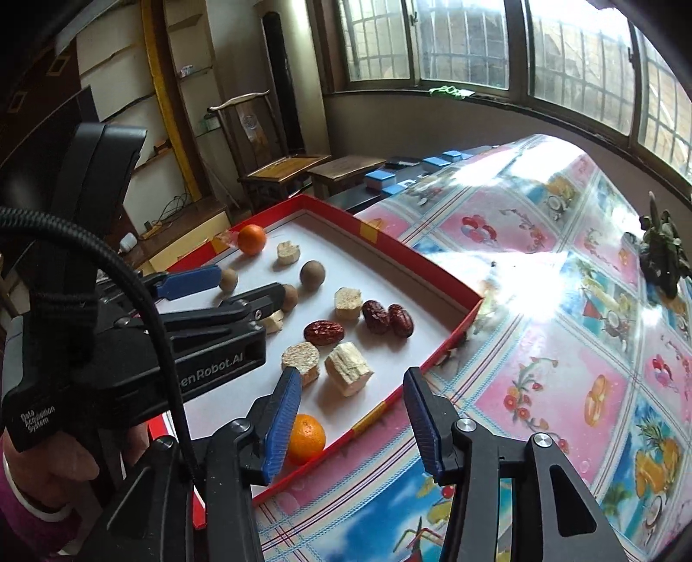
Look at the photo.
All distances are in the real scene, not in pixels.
The distance from the point at column 265, row 518 to the point at column 344, row 489 is 59 millimeters.
The distance from the point at column 536, row 115 to the point at column 460, row 92 is 408 millimeters.
The distance from the point at column 148, row 402 to the point at column 436, row 328 is 200 millimeters.
In this image, the depth of the point at column 436, row 328 is roughly 210 millimeters.
As for the point at column 344, row 489 and the point at column 536, row 115, the farther away is the point at column 536, row 115.
